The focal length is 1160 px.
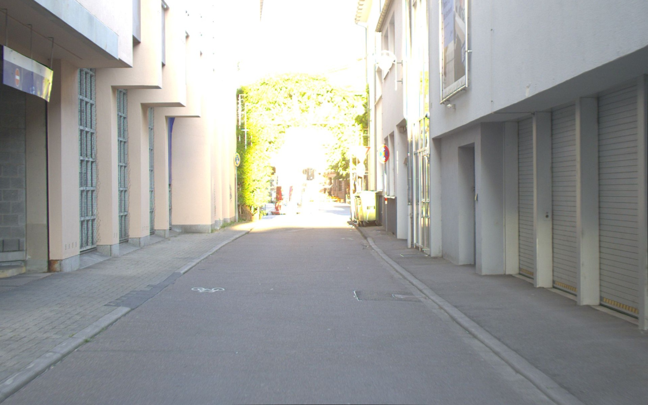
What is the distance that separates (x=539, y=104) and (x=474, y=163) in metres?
6.89

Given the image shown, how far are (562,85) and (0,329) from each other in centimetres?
674

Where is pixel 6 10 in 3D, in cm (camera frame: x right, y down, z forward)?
(-386, -228, 1415)

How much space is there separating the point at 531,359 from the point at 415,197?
23.9 meters

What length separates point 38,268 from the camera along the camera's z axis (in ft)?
64.0

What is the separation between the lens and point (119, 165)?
2468 cm

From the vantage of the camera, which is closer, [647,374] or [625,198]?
[647,374]

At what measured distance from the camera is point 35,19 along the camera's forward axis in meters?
15.0

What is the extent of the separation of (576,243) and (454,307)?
2.28 meters

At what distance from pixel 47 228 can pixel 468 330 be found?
9.09 m

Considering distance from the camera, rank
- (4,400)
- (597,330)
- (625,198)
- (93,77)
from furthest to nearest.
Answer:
(93,77)
(625,198)
(597,330)
(4,400)

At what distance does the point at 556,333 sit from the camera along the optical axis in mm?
12124

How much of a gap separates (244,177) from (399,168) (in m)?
11.5

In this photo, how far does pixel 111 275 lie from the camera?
18.9m

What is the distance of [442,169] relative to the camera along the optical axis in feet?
83.2

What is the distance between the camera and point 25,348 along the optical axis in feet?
35.1

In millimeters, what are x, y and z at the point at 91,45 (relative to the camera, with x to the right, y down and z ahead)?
(-3541, -2328, 17766)

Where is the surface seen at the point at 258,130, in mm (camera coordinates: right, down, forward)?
(-3005, -3182, 54550)

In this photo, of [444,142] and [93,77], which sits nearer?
[93,77]

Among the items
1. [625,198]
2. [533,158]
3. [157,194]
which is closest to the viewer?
[625,198]

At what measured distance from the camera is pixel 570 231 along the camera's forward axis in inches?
665

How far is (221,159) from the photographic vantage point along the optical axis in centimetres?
3892

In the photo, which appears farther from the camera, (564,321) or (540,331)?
(564,321)
